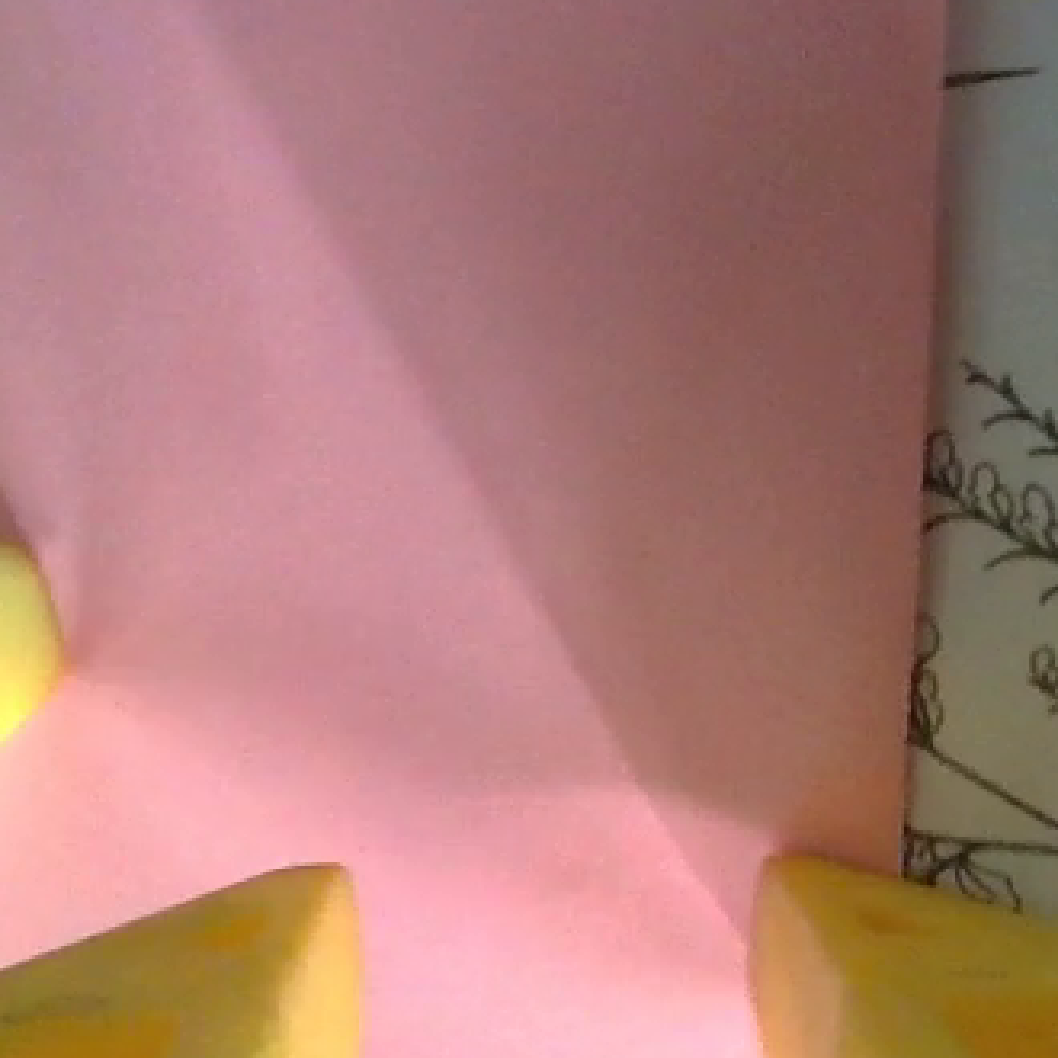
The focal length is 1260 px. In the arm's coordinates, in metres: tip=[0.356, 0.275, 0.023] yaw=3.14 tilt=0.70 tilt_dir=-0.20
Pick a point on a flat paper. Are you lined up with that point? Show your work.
Flat paper: at (447, 222)
Spot straight below the gripper: (629, 866)
Gap right in the picture ≈ -0.016 m
Gap up in the picture ≈ 0.050 m
Picture right, in the arm's axes = (cos(yaw), sin(yaw)) = (cos(3.14), sin(3.14)) = (-1.000, 0.002)
Picture up, in the arm's axes = (-sin(yaw), cos(yaw)) = (-0.002, -1.000)
Move = gap right × picture right + gap up × picture up = -0.016 × (-1.000, 0.002) + 0.050 × (-0.002, -1.000) = (0.016, -0.050) m
Goal = tip + move = (0.356, 0.275) + (0.016, -0.050) = (0.372, 0.225) m
Length of the move = √(0.016² + (-0.050)²) = 0.052 m
Lined up (within 0.02 m)? 0.052 ≥ 0.02, so no
